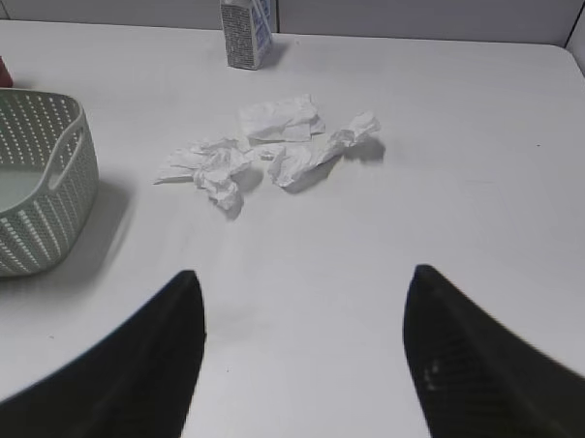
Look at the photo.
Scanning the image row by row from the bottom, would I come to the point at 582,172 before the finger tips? No
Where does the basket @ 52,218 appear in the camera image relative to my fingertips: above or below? Above
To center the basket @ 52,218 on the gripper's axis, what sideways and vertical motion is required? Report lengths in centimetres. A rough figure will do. Left 19 centimetres, down 9 centimetres
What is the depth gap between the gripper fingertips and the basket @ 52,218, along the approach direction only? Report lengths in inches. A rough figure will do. 9 inches
